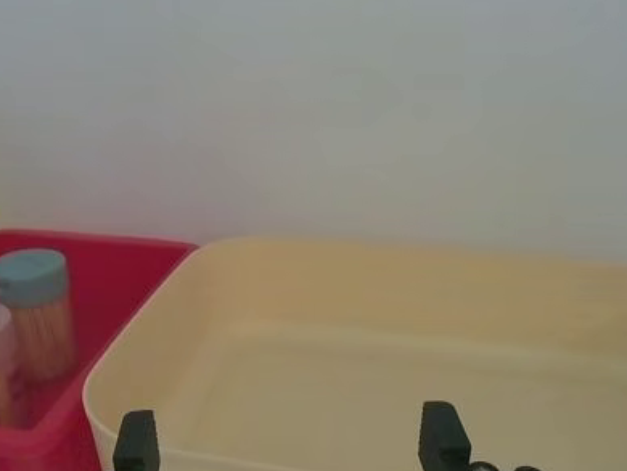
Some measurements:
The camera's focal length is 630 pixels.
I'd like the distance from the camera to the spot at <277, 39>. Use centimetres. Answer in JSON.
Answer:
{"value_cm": 46.4}
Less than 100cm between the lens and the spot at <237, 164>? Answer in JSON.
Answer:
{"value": true}
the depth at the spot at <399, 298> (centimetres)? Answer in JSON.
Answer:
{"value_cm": 45.6}
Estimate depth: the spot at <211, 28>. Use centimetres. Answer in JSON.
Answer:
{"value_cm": 47.0}
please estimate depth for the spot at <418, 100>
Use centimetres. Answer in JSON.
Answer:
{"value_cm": 46.0}
